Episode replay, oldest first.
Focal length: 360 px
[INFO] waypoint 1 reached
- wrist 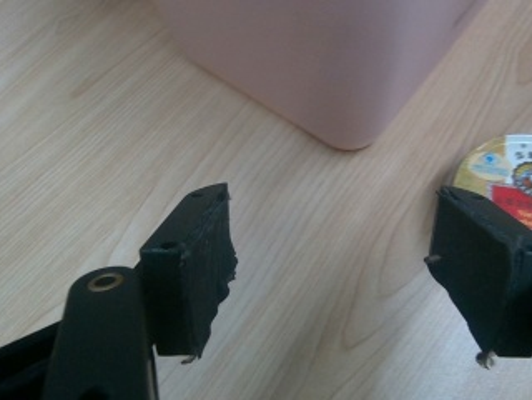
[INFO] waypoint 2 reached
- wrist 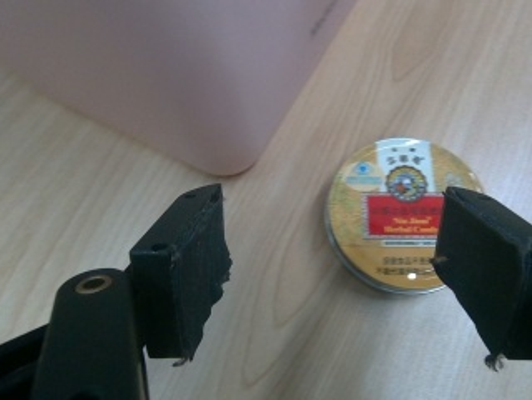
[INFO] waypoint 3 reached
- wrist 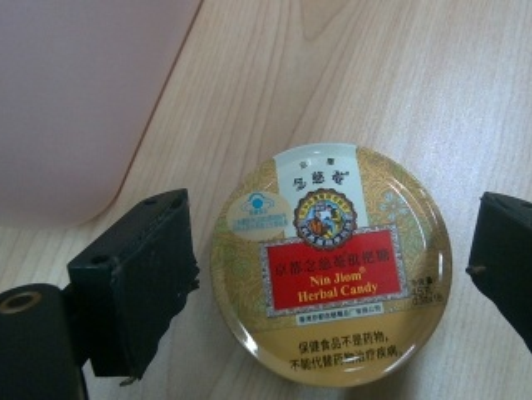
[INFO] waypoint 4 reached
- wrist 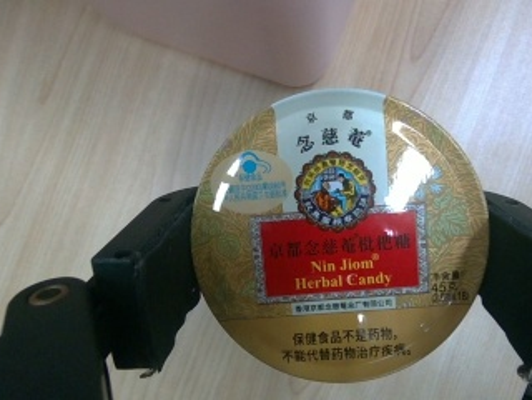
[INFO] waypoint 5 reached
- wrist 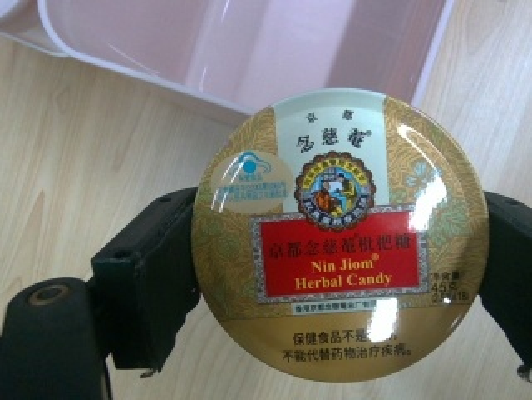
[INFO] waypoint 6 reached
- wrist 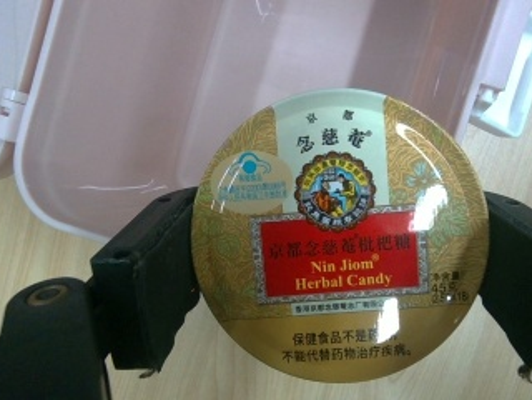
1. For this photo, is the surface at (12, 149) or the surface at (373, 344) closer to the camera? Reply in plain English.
Comparing the surface at (12, 149) and the surface at (373, 344), the smaller distance from the camera belongs to the surface at (373, 344).
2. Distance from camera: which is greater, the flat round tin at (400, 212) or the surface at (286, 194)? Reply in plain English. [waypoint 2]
Between the flat round tin at (400, 212) and the surface at (286, 194), the more distant from the lens is the surface at (286, 194).
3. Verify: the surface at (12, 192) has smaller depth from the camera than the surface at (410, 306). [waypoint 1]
No
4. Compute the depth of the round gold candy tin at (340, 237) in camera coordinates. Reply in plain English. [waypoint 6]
The distance from the camera to the round gold candy tin at (340, 237) is 8.1 cm.
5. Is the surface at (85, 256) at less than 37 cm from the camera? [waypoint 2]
Yes
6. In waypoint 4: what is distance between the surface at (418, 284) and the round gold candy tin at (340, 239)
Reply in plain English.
The vector from the surface at (418, 284) to the round gold candy tin at (340, 239) has a length of 2.1 cm.
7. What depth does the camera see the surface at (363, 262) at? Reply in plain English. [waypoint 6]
The range from the camera to the surface at (363, 262) is 8.1 cm.
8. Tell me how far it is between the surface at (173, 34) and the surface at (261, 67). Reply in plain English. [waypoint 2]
The Euclidean distance from the surface at (173, 34) to the surface at (261, 67) measures 4.5 cm.
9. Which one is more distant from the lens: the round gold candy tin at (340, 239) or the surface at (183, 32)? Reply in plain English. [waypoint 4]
Of the two, the round gold candy tin at (340, 239) and the surface at (183, 32), the farther is the surface at (183, 32).
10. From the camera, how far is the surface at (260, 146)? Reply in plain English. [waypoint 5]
The camera is separated from the surface at (260, 146) by 8.3 cm.
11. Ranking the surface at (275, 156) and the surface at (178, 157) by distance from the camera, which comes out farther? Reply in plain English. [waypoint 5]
Between the surface at (178, 157) and the surface at (275, 156), the one that lies farther from the camera is the surface at (178, 157).
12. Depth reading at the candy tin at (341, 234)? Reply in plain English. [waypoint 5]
The candy tin at (341, 234) is at a depth of 8.1 cm.
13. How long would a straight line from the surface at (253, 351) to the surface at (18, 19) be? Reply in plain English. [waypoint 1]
As the crow flies, the surface at (253, 351) to the surface at (18, 19) is 29.2 cm.
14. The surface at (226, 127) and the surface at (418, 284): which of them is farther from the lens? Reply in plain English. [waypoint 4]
Between the surface at (226, 127) and the surface at (418, 284), the object deeper in the scene is the surface at (226, 127).
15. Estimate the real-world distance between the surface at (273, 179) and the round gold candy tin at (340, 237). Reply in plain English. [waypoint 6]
Measured in 3D, the distance from the surface at (273, 179) to the round gold candy tin at (340, 237) is 2.0 cm.
